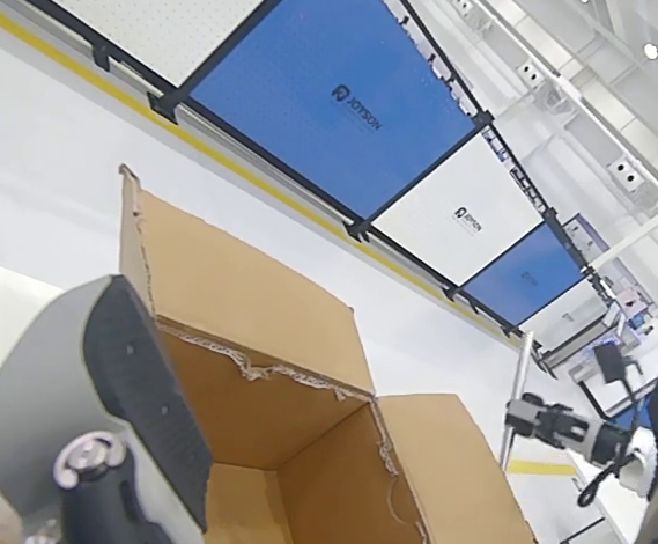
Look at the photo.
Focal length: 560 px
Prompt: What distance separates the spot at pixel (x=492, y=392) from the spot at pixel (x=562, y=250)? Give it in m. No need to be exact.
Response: 1.4 metres.

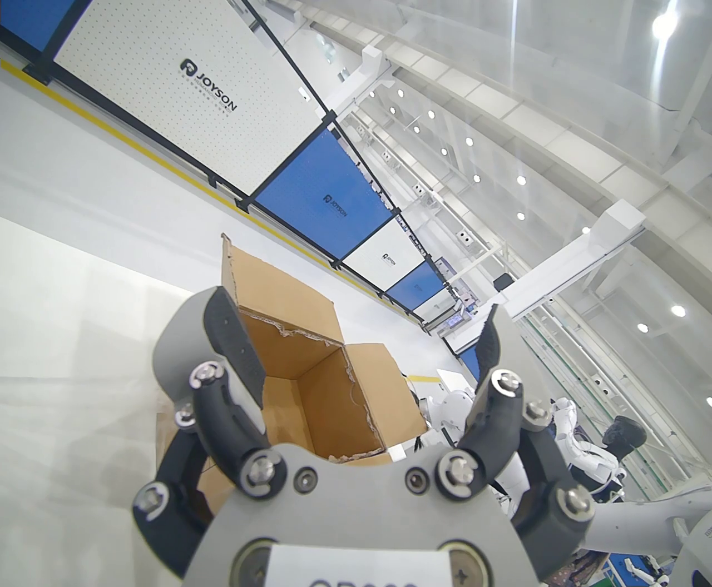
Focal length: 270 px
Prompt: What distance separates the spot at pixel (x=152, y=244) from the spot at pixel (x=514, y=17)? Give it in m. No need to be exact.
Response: 8.8 metres.

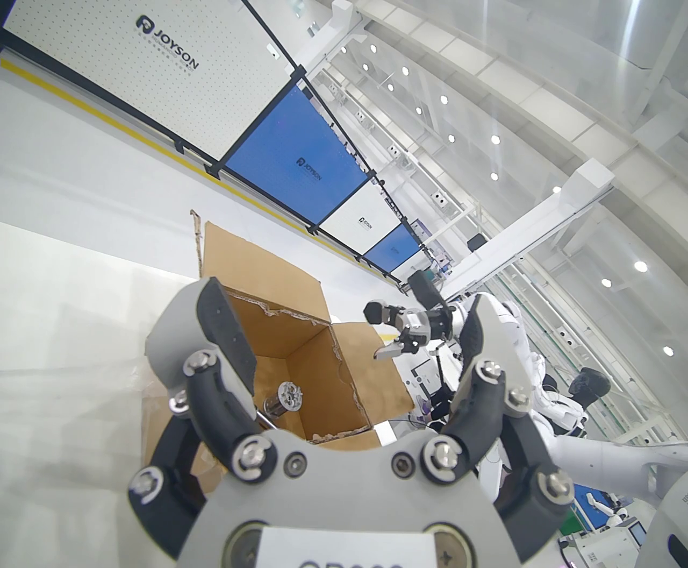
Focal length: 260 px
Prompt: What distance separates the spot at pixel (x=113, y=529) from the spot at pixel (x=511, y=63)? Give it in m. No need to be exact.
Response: 9.6 metres.

